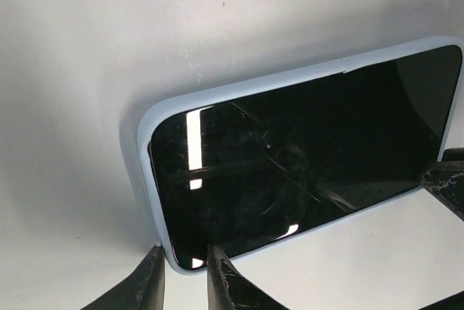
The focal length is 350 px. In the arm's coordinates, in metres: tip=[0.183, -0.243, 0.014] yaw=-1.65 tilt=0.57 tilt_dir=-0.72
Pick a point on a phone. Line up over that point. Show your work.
Phone: pixel (252, 163)
Spot straight below the gripper: (183, 250)
Error right in the image ≈ 0.027 m
Error up in the image ≈ 0.036 m
Image right, in the arm's axes = (cos(yaw), sin(yaw)) = (cos(-1.65), sin(-1.65)) = (-0.079, -0.997)
Image up, in the arm's axes = (-sin(yaw), cos(yaw)) = (0.997, -0.079)
Move = error right × image right + error up × image up = 0.027 × (-0.079, -0.997) + 0.036 × (0.997, -0.079) = (0.034, -0.030) m
New position = tip + move = (0.183, -0.243) + (0.034, -0.030) = (0.217, -0.273) m
Length of the move = √(0.034² + (-0.030)²) = 0.045 m
Lined up before moving (within 0.02 m)? 0.045 ≥ 0.02, so no
